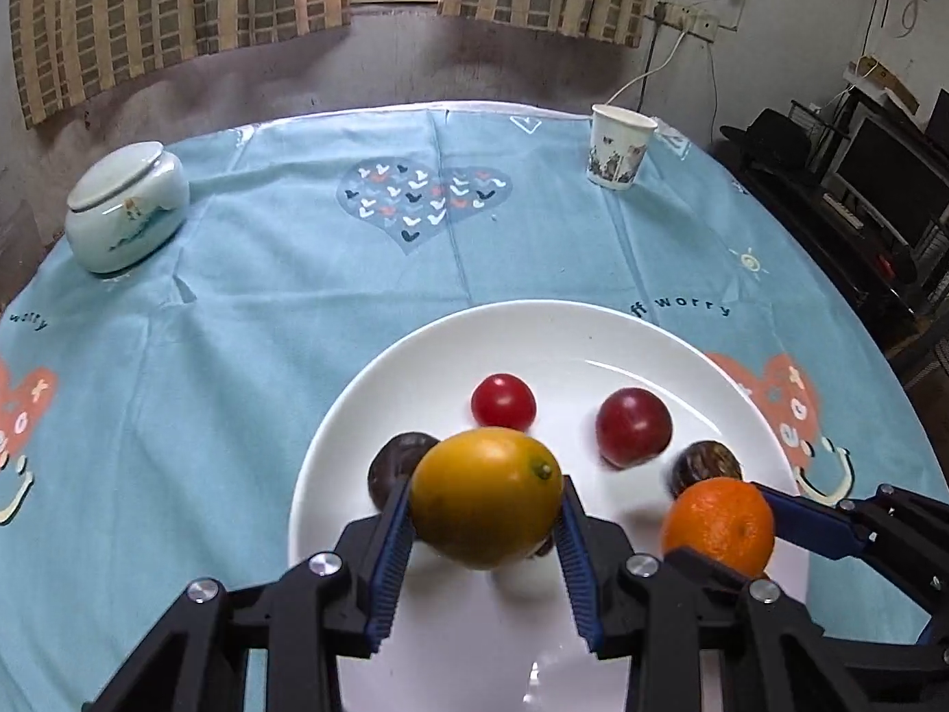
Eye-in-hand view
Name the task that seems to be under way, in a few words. Picking up or placing fruit
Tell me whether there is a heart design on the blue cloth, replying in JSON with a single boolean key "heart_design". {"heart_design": true}
Which of the two, the light blue cloth seen at (243, 300) or the white plate seen at (414, 663), is further from the camera? the light blue cloth
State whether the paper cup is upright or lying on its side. Upright
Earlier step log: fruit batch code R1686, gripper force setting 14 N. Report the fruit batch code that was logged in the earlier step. The logged fruit batch code was R1686.
Determine the physical width of the yellow-orange citrus fruit seen at (486, 496). Measure in inches. about 1.5 in
What is the direct line distance between the white plate seen at (414, 663) and the light blue cloth seen at (243, 300)? Measure in inches. about 9.9 in
